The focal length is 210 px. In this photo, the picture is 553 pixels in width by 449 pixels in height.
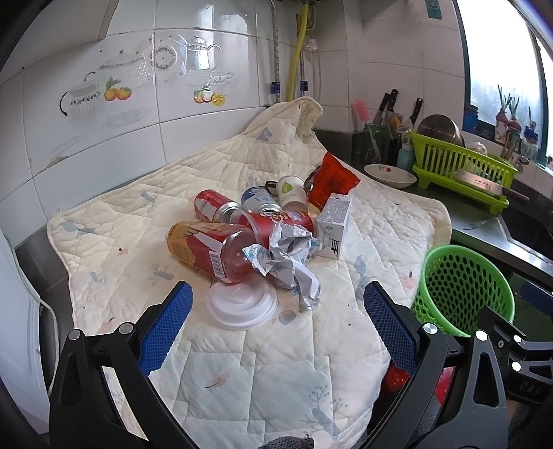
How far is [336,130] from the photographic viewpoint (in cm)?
80.1

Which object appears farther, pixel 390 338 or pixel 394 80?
pixel 394 80

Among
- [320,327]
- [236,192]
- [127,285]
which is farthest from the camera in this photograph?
[236,192]

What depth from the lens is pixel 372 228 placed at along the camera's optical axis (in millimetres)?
390

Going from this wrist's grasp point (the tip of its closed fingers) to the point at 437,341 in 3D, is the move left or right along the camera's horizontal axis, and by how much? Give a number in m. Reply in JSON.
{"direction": "right", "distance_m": 0.060}

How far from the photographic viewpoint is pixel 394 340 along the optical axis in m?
0.071

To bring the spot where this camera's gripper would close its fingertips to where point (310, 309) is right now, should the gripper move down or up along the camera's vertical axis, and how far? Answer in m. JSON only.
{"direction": "down", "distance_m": 0.066}

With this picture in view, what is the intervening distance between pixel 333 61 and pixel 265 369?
3.091 feet

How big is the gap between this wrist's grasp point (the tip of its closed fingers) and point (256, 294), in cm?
13.6

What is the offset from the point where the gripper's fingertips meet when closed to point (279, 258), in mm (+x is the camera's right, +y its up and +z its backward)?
(1, -3, -97)

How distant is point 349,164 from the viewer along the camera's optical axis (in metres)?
0.793

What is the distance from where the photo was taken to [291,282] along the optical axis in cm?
24.8

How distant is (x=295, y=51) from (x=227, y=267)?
0.690m

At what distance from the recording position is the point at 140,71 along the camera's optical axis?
0.300m

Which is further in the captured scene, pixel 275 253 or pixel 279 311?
pixel 279 311

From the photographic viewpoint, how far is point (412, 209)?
0.447m

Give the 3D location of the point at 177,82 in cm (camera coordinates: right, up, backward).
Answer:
(-23.9, 33.3, -38.3)

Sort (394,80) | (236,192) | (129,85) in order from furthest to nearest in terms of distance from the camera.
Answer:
(394,80), (236,192), (129,85)

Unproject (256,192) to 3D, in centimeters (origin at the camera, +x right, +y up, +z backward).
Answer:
(-4.2, 5.8, -40.4)

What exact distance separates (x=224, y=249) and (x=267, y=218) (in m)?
0.084

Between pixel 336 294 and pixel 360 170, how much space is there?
1.940 ft

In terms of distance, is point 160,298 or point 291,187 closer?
point 160,298

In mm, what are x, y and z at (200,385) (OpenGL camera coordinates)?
(-80, -166, -161)

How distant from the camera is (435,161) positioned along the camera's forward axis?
52.3 cm

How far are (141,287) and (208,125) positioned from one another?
423 mm

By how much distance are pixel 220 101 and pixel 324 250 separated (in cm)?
47.1

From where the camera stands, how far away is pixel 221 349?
0.202m
